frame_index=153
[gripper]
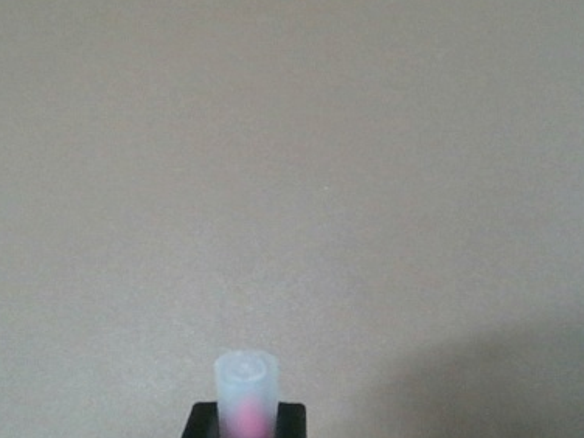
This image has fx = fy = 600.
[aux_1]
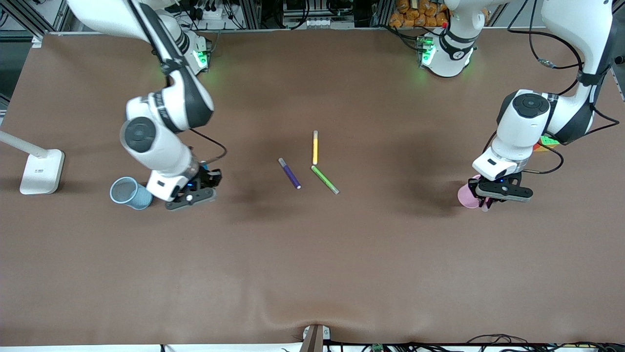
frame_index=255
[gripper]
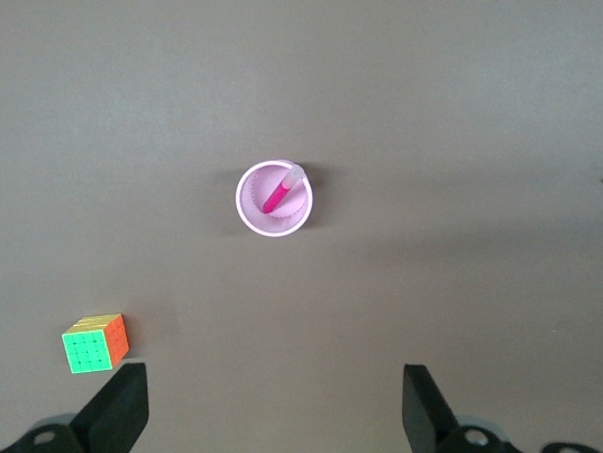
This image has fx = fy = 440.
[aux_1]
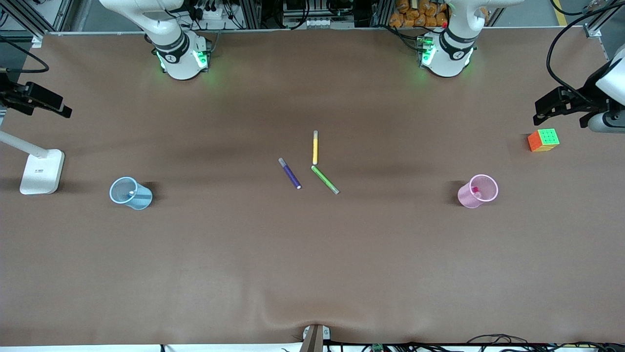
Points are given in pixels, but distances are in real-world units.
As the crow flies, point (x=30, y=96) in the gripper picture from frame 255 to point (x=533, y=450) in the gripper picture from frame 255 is 91cm.
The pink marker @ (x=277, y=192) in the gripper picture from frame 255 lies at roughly 54cm from the camera.
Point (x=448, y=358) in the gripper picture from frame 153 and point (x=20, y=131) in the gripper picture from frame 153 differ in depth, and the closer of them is point (x=448, y=358) in the gripper picture from frame 153.
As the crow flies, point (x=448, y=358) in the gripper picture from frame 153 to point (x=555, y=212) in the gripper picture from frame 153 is 8cm.
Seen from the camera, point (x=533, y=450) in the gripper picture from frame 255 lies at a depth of 67cm.
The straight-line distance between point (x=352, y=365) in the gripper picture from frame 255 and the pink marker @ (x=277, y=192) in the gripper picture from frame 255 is 30cm.
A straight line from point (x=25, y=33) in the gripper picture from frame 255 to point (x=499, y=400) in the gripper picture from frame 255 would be 85cm long.
